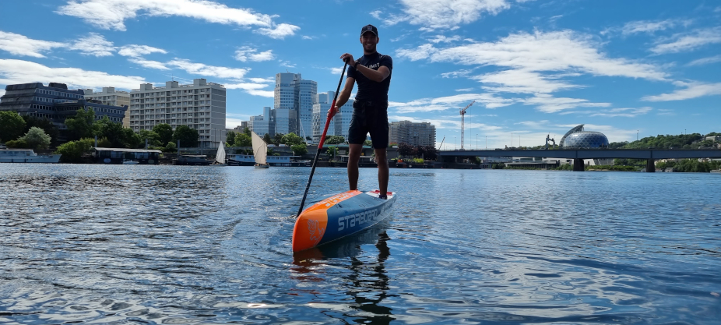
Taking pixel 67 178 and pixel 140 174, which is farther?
pixel 140 174

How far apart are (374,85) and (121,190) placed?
615 inches

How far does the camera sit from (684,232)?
10.1 m

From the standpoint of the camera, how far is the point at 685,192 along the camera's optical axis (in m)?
28.8

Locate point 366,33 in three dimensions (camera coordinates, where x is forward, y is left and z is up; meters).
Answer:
(10.30, -0.13, 2.89)

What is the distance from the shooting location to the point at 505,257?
698 centimetres

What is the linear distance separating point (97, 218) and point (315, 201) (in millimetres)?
5484

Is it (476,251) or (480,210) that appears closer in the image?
(476,251)

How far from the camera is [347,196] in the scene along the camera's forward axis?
952 cm

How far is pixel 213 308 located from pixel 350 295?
1.35m

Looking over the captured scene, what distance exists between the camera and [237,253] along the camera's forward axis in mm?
6828

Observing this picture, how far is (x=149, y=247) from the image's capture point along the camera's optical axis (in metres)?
7.26

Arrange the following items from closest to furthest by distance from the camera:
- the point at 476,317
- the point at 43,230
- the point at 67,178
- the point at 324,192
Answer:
1. the point at 476,317
2. the point at 43,230
3. the point at 324,192
4. the point at 67,178

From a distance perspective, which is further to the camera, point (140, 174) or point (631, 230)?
point (140, 174)

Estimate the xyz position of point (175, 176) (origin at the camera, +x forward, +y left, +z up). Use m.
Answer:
(43.56, 17.50, -1.33)

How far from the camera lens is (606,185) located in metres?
39.5

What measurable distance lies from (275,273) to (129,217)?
6.98 meters

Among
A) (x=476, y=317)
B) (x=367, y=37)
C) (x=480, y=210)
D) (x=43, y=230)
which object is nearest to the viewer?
(x=476, y=317)

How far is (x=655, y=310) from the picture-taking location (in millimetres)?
4398

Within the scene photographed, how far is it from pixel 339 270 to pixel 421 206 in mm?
10207

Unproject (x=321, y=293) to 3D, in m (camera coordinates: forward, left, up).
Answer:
(4.82, 0.41, -1.37)

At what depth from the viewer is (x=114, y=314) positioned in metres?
4.03

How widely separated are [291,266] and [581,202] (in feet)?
56.7
